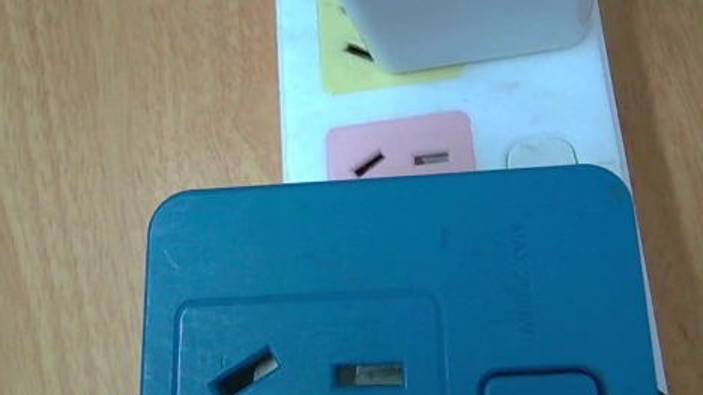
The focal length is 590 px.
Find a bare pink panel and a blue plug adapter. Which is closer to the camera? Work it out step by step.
Bare pink panel: pixel (397, 153), depth ~ 13.9 cm
Blue plug adapter: pixel (391, 364), depth ~ 6.6 cm
Depths: 6.6 < 13.9
Answer: blue plug adapter
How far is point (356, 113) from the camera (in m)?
0.14
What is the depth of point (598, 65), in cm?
13.5
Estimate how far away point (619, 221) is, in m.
0.07
